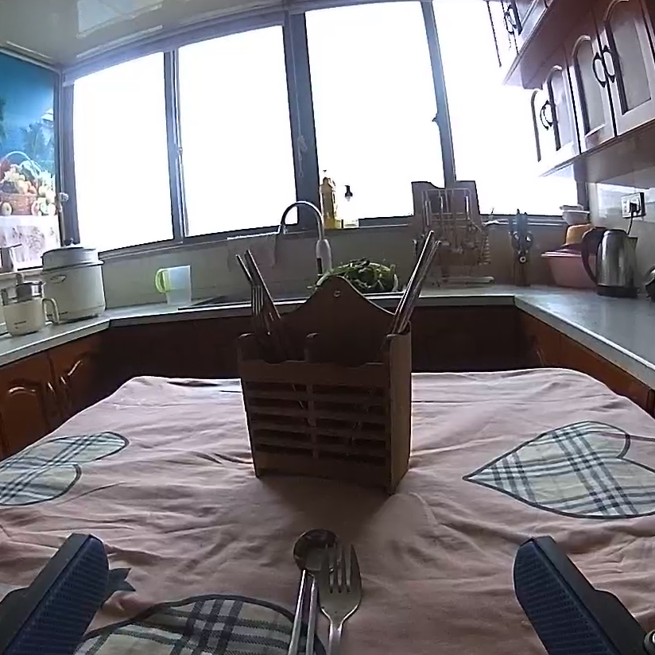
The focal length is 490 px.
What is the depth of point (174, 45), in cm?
202.0
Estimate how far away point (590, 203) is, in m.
1.866
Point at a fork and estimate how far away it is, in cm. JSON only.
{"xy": [339, 579], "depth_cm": 30.4}
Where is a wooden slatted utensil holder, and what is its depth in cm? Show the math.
Position in the image: (330, 411)
Endpoints: (322, 476), (325, 280)
Apparent size = sqrt((325 - 322)^2 + (476 - 280)^2) = 196 px
Physical size: about 18.6 cm
Distance from the camera = focal length * physical size / apparent size = 490 * 18.6 / 196 = 46.5 cm
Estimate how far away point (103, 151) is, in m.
2.293
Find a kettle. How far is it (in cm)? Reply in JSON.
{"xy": [613, 249], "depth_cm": 131.5}
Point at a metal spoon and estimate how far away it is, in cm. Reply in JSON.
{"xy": [308, 551], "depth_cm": 32.7}
